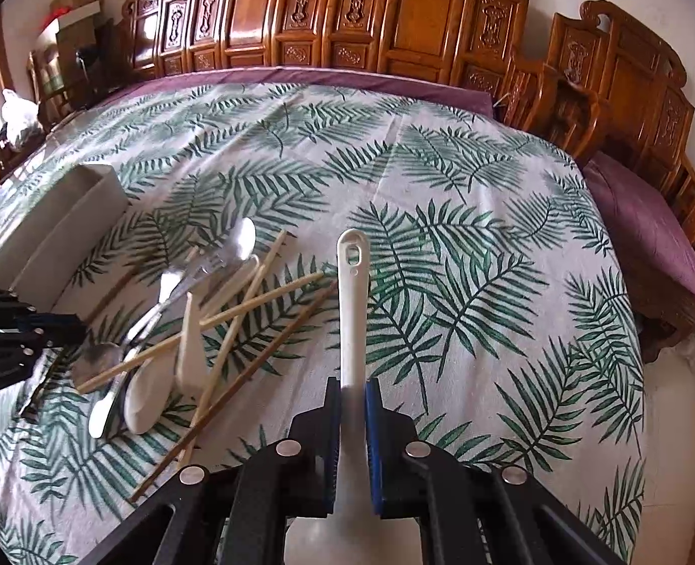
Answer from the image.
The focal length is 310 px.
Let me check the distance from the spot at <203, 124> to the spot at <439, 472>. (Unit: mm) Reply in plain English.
Roughly 508 mm in a straight line.
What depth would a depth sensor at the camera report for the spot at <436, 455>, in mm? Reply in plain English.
The camera is 70 mm from the spot at <436, 455>.
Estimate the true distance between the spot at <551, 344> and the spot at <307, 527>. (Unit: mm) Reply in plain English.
My estimate is 211 mm.
